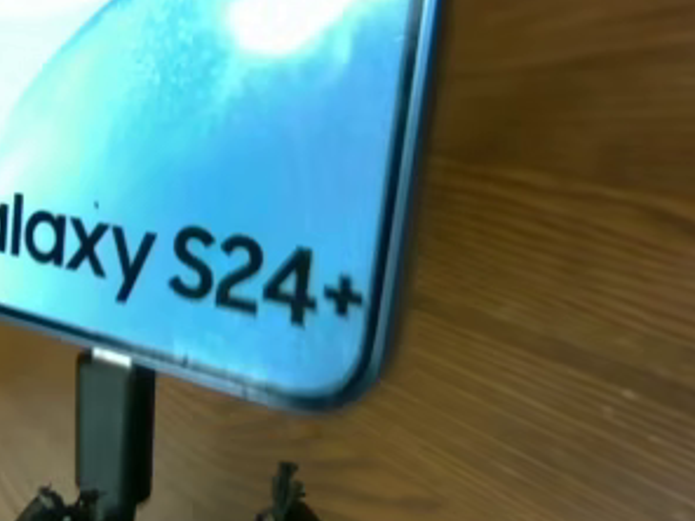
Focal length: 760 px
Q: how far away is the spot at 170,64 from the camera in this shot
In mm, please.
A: It's 87 millimeters away.
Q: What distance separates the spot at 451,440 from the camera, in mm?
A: I'd say 386 millimeters.
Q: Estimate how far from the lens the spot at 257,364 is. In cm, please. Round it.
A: Roughly 9 centimeters from the viewpoint.
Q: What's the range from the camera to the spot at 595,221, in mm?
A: I'd estimate 372 millimeters.
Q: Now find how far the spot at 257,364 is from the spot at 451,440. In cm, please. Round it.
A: ~32 centimeters
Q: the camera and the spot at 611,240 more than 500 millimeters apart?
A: Nope.
